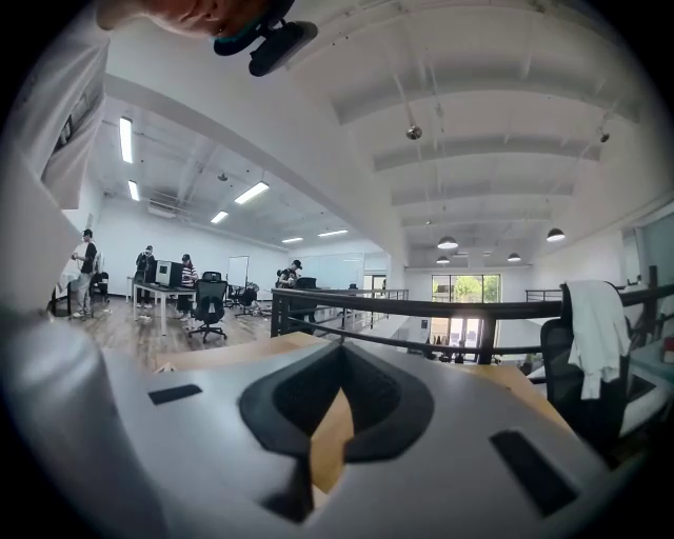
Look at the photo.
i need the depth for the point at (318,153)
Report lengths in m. 1.73 m
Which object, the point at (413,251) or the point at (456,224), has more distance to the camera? The point at (413,251)
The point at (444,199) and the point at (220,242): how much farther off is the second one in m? 1.87 m
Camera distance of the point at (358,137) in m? 2.43 m
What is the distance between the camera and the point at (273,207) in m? 5.23 m
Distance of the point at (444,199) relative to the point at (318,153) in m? 3.64 m
